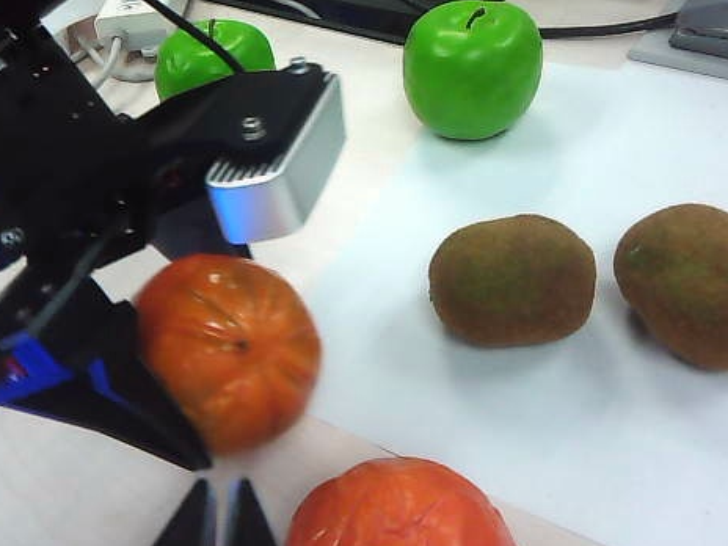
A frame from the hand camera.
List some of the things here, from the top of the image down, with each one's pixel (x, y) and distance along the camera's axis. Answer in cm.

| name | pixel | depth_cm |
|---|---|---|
| green apple | [473, 68] | 39.0 |
| brown kiwi | [518, 280] | 29.4 |

